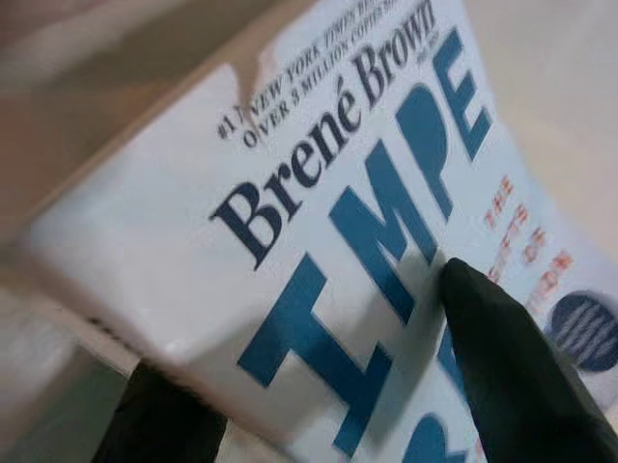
What depth would a depth sensor at the camera report for the cover seen at (319,222)? Report lengths in mm. Answer in JSON. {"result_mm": 75}
What depth would a depth sensor at the camera report for pixel (345,157)? Report lengths in mm. Answer in JSON. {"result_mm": 81}
What depth would a depth sensor at the camera report for pixel (286,186)? Report lengths in mm. Answer in JSON. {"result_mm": 69}
What depth would a depth sensor at the camera report for pixel (279,109)? Report lengths in mm. Answer in JSON. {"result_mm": 68}
What depth would a depth sensor at the camera report for pixel (548,287)? Report lengths in mm. Answer in JSON. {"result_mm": 135}
What depth would a depth sensor at the camera report for pixel (512,193)? Report lengths in mm. Answer in JSON. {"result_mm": 128}
Is the separation between pixel (284,229) and the camera under 200 millimeters? Answer in JSON. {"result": true}
Give the depth of pixel (456,304) relative to the camera. Report lengths in mm. Answer in JSON. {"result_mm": 94}
